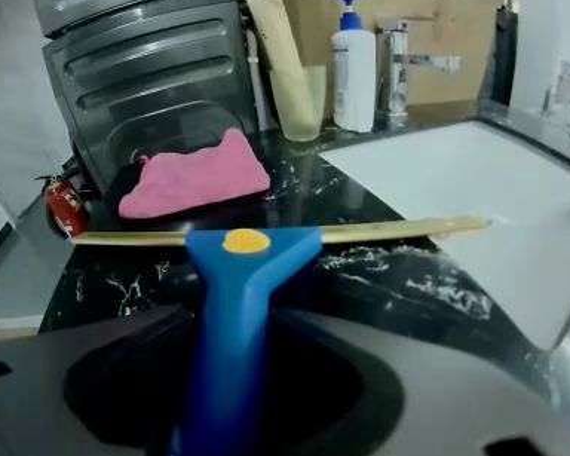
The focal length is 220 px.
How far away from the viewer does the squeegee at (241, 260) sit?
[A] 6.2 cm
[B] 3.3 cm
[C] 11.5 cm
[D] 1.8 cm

[C]

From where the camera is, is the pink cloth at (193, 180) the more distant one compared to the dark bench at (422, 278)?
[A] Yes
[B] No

[A]

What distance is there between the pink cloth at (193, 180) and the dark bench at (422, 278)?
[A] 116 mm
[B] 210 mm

[B]

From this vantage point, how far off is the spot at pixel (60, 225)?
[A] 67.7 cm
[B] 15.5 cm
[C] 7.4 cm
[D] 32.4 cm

[A]

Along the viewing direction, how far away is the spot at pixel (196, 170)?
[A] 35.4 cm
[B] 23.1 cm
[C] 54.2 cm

[B]

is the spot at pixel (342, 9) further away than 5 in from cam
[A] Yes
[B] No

[A]

